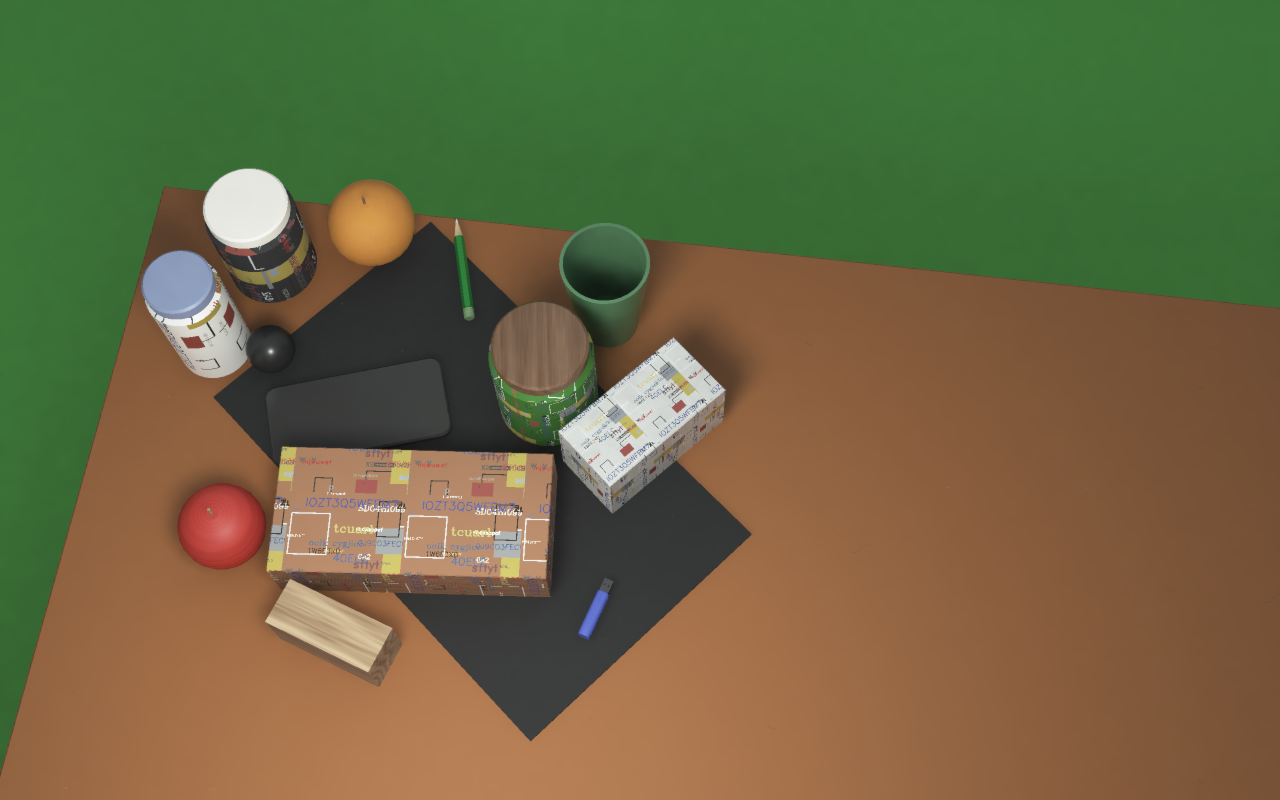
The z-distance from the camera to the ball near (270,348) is one hundred thirty-nine centimetres.
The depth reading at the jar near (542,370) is one hundred twenty-eight centimetres.
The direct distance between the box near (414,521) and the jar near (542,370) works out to sixteen centimetres.
